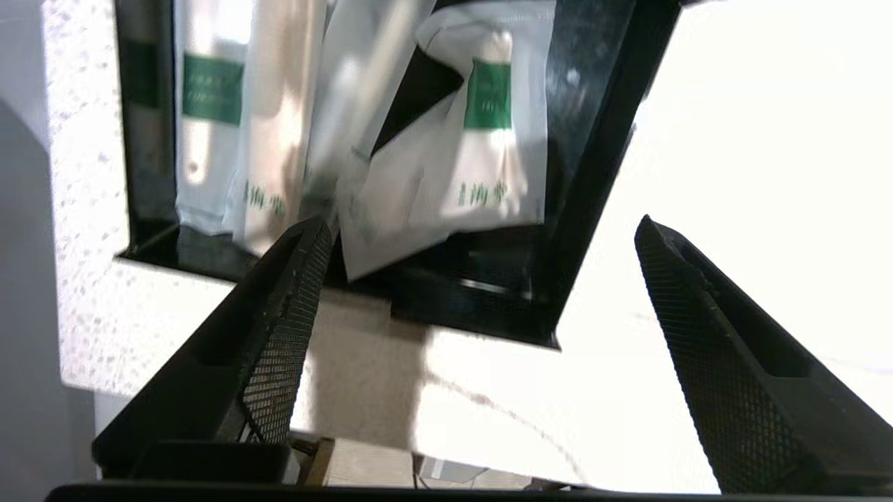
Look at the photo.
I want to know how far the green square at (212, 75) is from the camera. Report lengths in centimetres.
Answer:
19.4 cm
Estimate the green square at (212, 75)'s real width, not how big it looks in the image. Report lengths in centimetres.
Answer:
2.4 cm
